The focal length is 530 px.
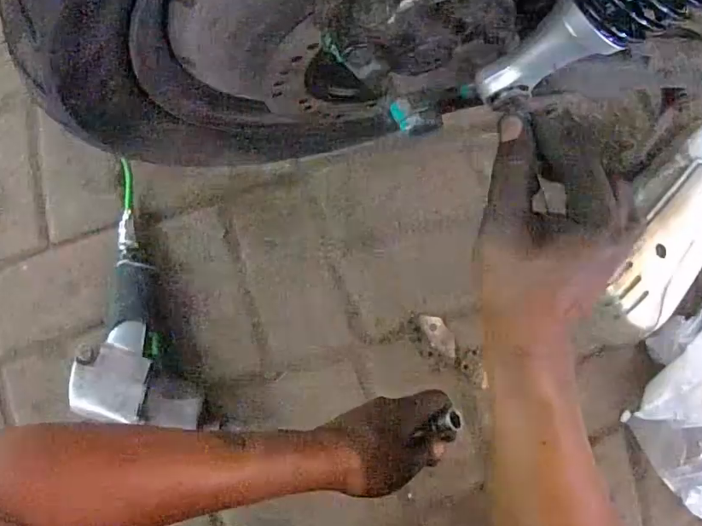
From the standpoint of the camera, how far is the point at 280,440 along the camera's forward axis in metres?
0.34

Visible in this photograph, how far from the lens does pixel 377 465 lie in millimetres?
364

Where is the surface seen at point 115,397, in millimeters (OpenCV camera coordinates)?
(-232, 125, 465)

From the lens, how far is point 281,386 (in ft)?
1.82

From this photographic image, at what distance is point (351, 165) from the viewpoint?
25.35 inches

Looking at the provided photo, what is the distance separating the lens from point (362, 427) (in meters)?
0.37

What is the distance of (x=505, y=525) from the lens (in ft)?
0.94

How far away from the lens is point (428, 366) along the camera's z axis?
23.31 inches

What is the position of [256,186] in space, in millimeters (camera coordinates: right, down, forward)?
(-112, -93, 618)

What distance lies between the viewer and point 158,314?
0.54 meters

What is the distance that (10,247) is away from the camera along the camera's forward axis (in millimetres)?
540
